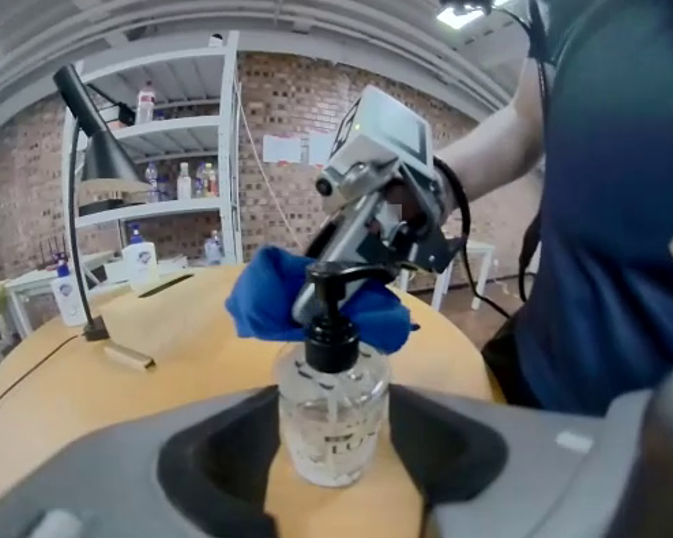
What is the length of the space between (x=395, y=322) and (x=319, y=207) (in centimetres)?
166.3

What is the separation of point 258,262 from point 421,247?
0.418ft

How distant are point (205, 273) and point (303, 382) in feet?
1.27

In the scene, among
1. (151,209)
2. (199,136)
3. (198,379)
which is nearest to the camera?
(198,379)

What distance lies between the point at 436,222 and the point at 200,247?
5.621 ft

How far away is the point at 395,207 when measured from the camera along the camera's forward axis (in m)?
0.15

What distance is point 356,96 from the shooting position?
1534mm

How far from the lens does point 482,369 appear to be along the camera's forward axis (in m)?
0.25

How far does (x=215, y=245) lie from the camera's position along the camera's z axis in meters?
1.14

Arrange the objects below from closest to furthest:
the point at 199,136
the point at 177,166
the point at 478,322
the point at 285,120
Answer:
the point at 199,136, the point at 177,166, the point at 285,120, the point at 478,322

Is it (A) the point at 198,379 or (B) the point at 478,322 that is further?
(B) the point at 478,322

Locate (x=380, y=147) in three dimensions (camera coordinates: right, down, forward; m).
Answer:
(0.029, -0.080, 0.125)

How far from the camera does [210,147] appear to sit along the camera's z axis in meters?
1.20

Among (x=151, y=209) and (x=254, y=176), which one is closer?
(x=151, y=209)

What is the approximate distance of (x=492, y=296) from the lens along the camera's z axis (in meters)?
2.42

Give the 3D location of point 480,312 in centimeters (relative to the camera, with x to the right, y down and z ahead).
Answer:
(159.2, 45.6, 198.5)

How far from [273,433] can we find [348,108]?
81.95 inches

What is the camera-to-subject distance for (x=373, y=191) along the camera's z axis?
13.4cm

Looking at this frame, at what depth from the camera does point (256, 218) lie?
5.020ft

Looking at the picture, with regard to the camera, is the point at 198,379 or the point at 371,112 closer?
the point at 371,112

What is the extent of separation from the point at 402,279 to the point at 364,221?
209.1 cm

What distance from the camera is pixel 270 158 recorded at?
144.7 centimetres

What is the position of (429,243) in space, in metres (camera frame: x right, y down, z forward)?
(0.079, -0.023, 0.167)
